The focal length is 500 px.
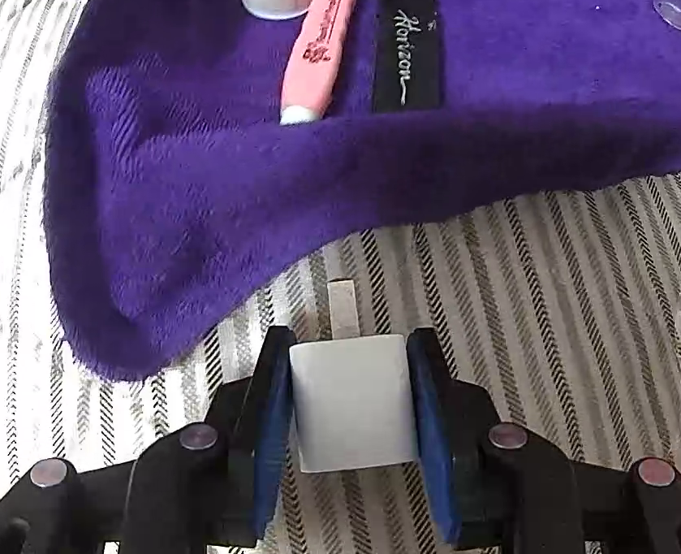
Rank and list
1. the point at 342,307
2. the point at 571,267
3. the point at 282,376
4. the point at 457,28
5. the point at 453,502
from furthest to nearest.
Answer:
the point at 457,28 > the point at 571,267 > the point at 342,307 > the point at 282,376 > the point at 453,502

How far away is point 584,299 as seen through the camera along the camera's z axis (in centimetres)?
14.1

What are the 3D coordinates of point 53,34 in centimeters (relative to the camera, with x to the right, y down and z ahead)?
(-12.6, -10.0, 17.1)

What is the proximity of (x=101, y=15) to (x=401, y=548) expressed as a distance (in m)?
0.16

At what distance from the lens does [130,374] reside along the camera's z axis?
0.11 meters

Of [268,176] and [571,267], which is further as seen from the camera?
[571,267]

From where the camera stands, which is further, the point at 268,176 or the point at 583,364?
the point at 583,364

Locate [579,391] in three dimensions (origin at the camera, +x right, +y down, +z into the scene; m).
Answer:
(0.068, 0.035, 0.130)

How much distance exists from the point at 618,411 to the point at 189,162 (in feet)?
0.44

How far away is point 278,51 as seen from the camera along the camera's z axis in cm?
16.1

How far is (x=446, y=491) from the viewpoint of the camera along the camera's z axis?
75 millimetres

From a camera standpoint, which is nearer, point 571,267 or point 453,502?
point 453,502

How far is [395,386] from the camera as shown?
0.343 ft

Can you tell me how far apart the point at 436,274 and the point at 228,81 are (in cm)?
8.8

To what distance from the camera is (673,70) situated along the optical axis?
177 mm

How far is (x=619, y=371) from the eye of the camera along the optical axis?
13.2 centimetres

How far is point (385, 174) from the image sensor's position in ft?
0.40

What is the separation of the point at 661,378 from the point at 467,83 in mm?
121

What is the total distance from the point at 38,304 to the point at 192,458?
0.292 ft

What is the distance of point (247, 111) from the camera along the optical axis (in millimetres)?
138

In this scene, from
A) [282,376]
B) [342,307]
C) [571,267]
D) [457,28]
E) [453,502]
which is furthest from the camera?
[457,28]

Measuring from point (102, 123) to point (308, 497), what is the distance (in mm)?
104

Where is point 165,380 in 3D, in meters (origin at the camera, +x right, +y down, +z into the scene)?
(-0.047, 0.029, 0.126)
